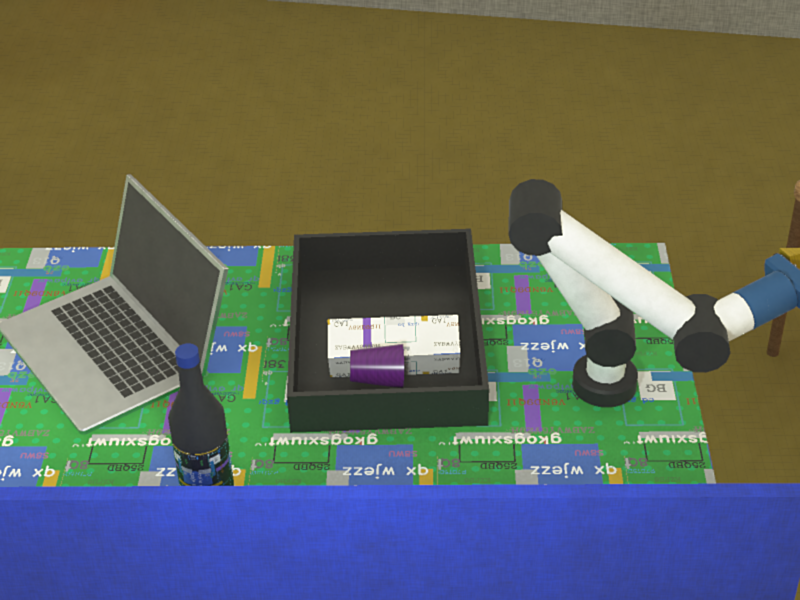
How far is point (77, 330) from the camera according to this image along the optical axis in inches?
92.57

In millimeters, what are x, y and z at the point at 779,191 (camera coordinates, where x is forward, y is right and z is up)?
(3772, 994, 284)

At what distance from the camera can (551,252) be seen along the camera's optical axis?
203.2cm

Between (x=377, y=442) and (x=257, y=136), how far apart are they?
79.53 inches

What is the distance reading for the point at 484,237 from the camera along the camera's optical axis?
3.643 m

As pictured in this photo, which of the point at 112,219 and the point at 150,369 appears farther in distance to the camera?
the point at 112,219

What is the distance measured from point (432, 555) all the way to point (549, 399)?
63.6 centimetres

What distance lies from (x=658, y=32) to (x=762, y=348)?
1.475 meters

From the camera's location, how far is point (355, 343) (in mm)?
2221

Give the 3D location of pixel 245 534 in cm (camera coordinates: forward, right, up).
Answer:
(161.3, -17.3, -26.3)

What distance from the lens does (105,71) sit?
4.320 metres

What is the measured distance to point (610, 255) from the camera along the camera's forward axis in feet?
6.576

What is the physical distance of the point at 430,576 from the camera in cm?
165.4

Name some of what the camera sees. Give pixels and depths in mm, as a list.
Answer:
- bottle (198, 427): 1910 mm
- cup (378, 365): 2149 mm

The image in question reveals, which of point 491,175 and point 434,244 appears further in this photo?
point 491,175

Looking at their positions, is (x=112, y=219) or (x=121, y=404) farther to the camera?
(x=112, y=219)

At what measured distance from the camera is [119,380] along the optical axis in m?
2.255

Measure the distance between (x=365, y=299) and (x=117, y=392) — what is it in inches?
17.50
